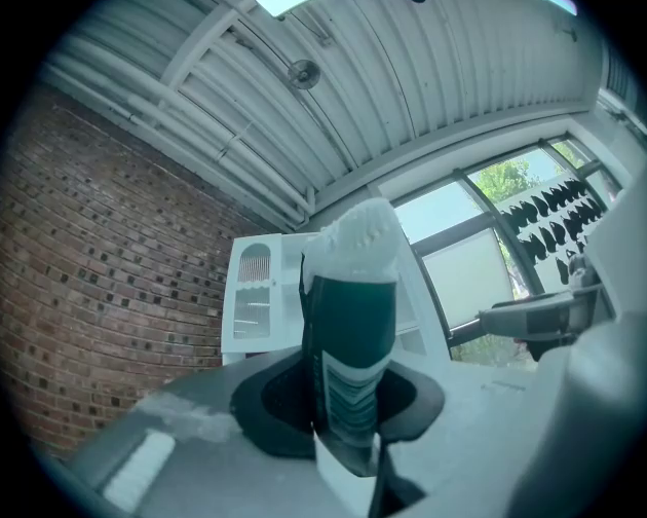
Which of the two, the point at (x=315, y=167) or the pack at (x=352, y=347), is further from the camera?
Ranking the point at (x=315, y=167) and the pack at (x=352, y=347) by depth, the farther comes out as the point at (x=315, y=167).

What's the camera's distance to the point at (x=210, y=256)?
Relative to the camera, the point at (x=210, y=256) sits at a depth of 931 millimeters.

Which sits in front relative to the camera, the point at (x=193, y=186) or the point at (x=451, y=181)?
In the comparison between the point at (x=193, y=186) and the point at (x=451, y=181), the closer to the camera is the point at (x=193, y=186).

